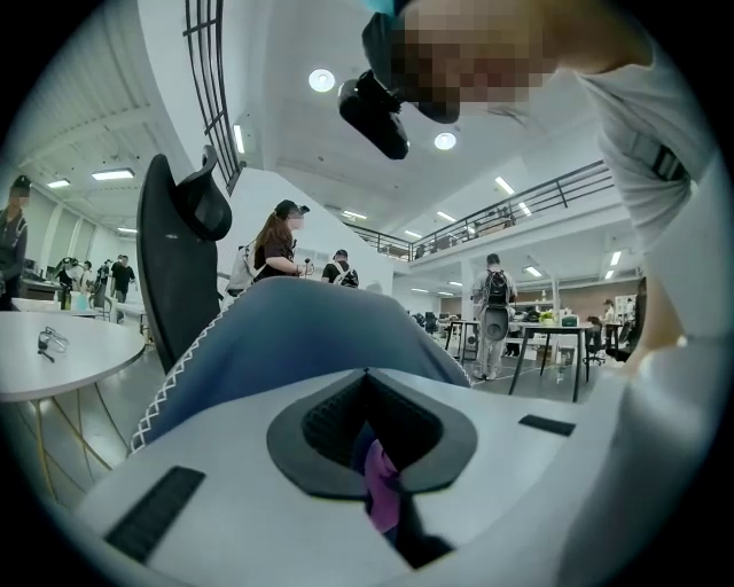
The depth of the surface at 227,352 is 11 centimeters.
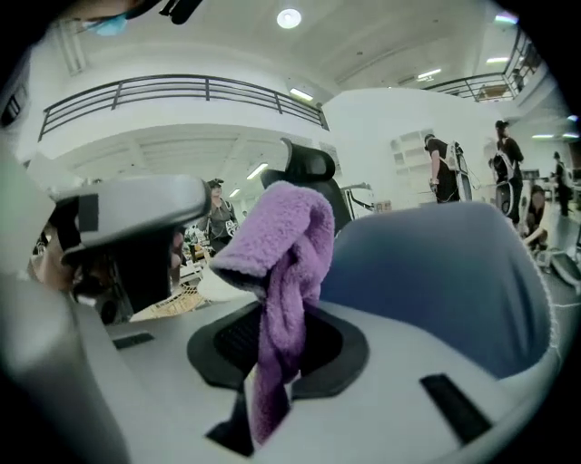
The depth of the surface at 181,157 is 208 centimeters.
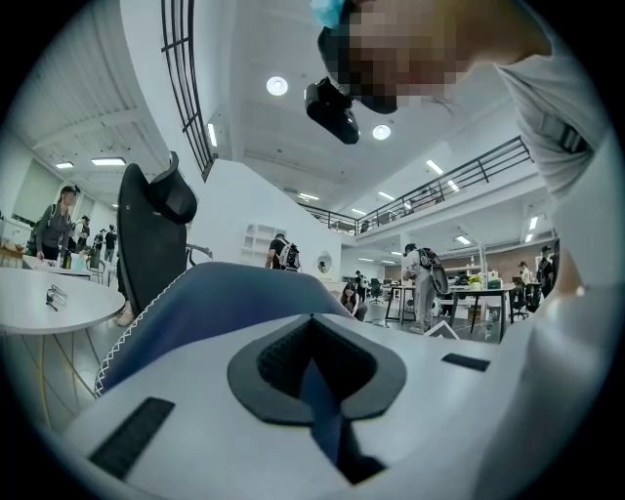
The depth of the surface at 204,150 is 250 centimeters.
